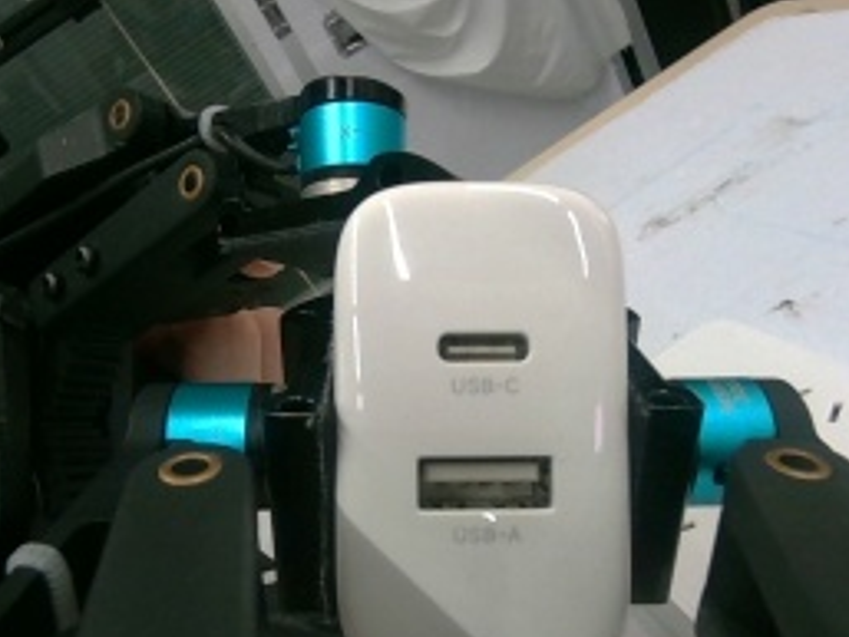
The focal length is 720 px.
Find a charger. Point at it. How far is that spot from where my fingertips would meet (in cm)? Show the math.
Where the fingertips would meet: at (452, 433), depth: about 11.2 cm
Charger: at (480, 387), depth: about 8.0 cm
Forward = object depth - fingertip depth = 8.0 - 11.2 = -3.2 cm
Right of the fingertips: about 0.1 cm
Down from the fingertips: about -0.7 cm
Straight-line distance = sqrt(forward^2 + right^2 + down^2) = sqrt((-3.2)^2 + 0.1^2 + (-0.7)^2) = 3.3 cm
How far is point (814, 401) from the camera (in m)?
0.20
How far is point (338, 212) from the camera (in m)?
0.10
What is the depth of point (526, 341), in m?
0.08
